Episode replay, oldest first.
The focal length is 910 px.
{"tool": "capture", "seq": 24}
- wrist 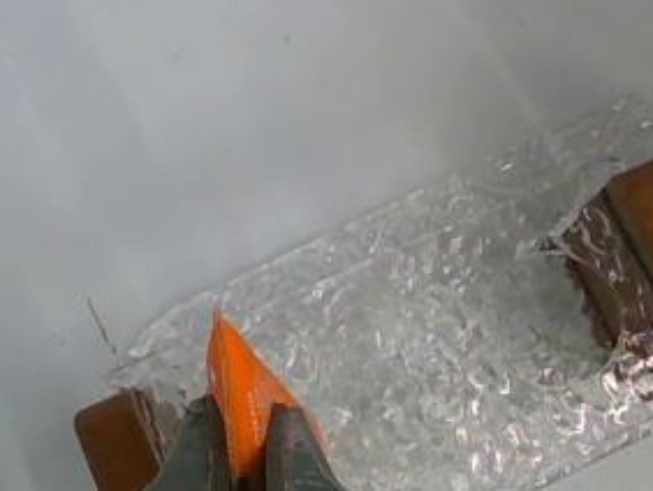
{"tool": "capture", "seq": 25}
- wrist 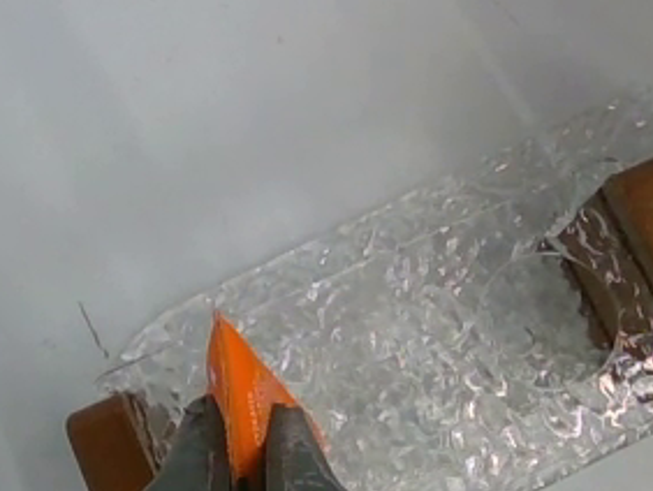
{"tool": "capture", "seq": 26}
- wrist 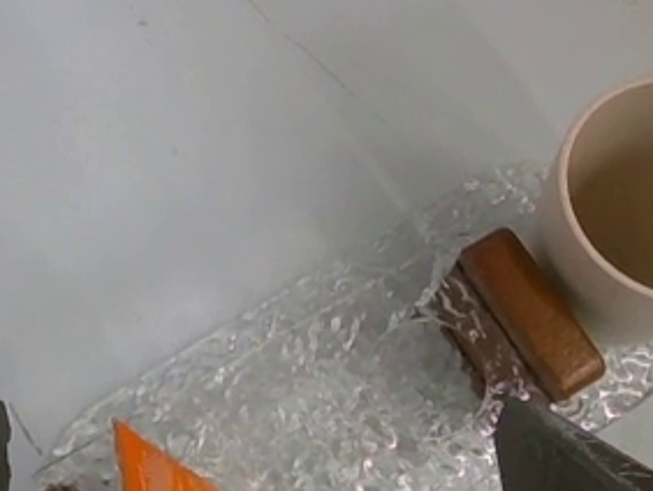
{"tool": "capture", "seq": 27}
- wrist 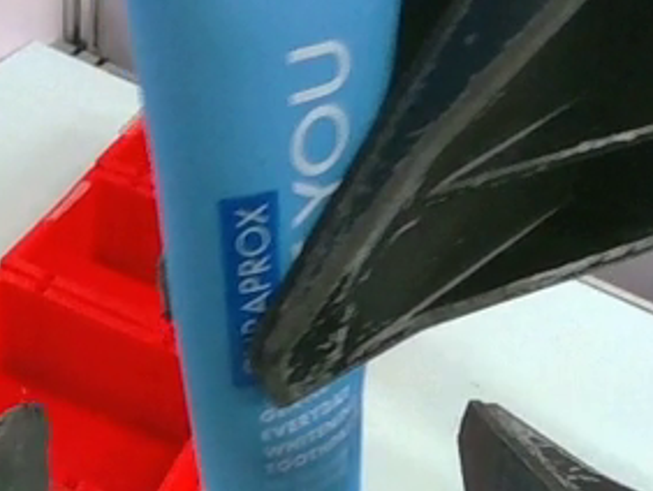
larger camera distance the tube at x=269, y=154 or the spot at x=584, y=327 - The spot at x=584, y=327
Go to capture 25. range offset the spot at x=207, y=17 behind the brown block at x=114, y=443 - 126 millimeters
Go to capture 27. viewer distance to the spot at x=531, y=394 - 680 millimeters
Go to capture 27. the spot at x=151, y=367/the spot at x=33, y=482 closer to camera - The spot at x=33, y=482
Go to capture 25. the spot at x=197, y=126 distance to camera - 359 millimeters
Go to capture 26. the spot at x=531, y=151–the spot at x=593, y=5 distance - 83 millimeters
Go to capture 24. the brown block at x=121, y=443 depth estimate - 249 millimeters
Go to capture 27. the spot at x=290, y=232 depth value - 127 millimeters
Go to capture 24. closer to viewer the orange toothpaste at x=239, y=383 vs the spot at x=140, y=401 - The orange toothpaste at x=239, y=383
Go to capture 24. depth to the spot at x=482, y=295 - 338 millimeters
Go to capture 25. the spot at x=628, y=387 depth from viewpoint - 324 millimeters
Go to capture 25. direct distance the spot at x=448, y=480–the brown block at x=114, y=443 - 128 millimeters
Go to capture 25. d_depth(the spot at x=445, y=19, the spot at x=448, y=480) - 52 millimeters
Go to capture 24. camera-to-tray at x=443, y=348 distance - 333 millimeters
